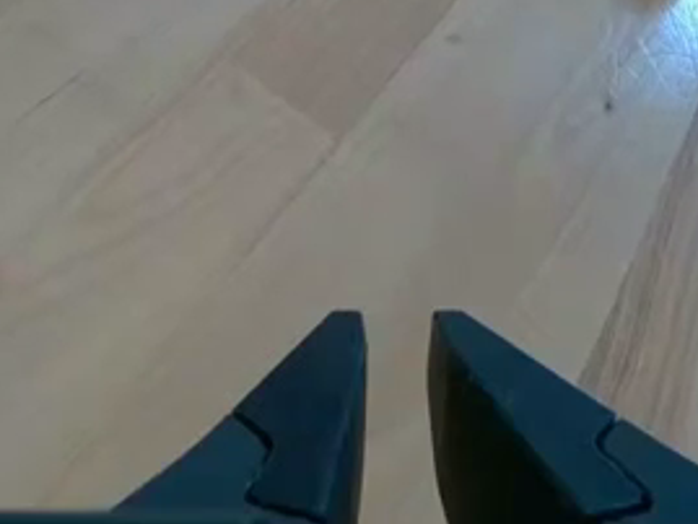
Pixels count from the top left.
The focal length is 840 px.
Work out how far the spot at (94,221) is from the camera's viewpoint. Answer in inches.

8.2 in

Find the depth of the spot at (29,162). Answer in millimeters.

207 mm

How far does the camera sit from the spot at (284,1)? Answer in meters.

0.261 m

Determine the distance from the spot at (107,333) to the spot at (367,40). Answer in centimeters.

12.9 cm

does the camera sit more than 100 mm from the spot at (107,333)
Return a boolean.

true

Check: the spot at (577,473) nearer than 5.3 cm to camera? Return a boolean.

false

